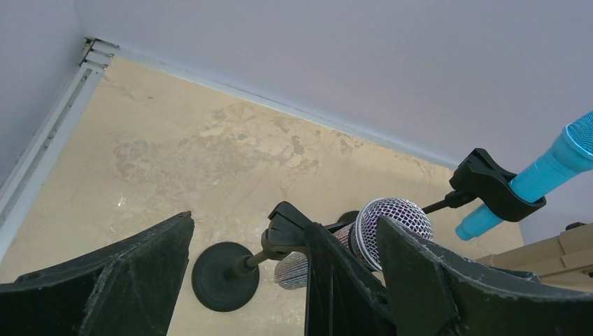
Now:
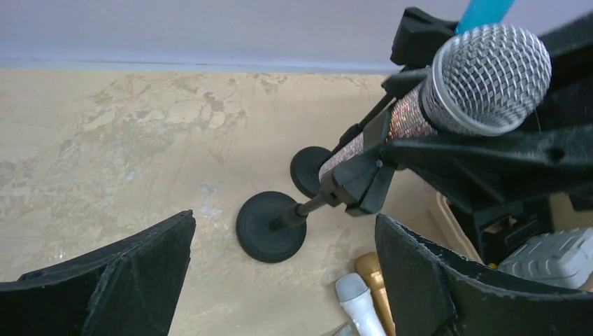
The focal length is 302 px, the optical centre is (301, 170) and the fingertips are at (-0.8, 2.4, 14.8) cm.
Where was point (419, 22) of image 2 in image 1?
[483, 163]
